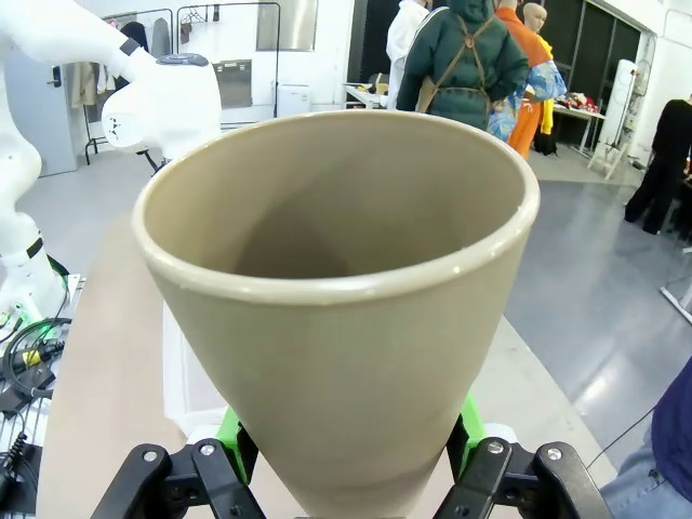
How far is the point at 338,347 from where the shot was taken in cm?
6.5

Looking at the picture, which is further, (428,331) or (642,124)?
(642,124)

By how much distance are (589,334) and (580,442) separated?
0.784m

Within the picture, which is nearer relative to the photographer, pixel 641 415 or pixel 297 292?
pixel 297 292

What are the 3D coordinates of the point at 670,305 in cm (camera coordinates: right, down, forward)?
(243.6, 23.6, 223.7)

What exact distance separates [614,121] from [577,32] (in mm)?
1418

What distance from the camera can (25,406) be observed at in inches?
21.57

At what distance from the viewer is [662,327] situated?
203.0 centimetres

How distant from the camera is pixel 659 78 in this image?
4263mm

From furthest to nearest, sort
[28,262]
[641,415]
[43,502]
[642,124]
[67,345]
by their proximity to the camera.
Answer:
[642,124] > [641,415] > [28,262] > [67,345] > [43,502]

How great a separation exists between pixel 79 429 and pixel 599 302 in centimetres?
266.9

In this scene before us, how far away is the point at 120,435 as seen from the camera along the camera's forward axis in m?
0.422

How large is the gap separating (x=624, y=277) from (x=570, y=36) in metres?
3.720

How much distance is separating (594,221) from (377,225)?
3820mm

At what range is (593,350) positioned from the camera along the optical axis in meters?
1.834

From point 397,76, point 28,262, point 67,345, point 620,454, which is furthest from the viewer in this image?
point 397,76

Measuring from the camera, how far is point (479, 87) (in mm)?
1645

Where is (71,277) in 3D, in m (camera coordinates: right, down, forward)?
(-0.709, 0.008, 0.839)

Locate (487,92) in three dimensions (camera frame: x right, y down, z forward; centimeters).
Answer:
(69.6, -90.5, 173.4)

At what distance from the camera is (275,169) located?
0.115 m

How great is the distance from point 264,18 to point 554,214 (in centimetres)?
326.8

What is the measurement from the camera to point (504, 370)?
5.509ft

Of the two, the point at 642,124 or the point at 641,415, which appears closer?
the point at 641,415
